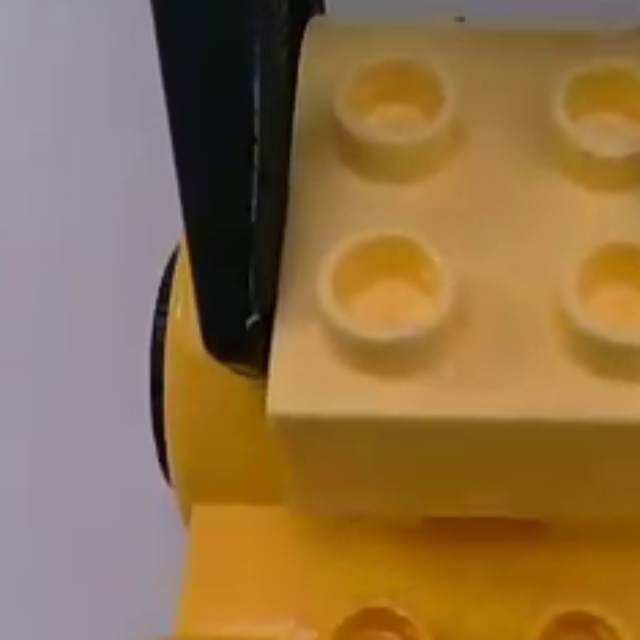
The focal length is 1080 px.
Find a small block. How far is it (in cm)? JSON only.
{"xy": [499, 356], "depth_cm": 7.5}
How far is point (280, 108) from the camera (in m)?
0.073
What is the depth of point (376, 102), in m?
0.084
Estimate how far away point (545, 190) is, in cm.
8.1
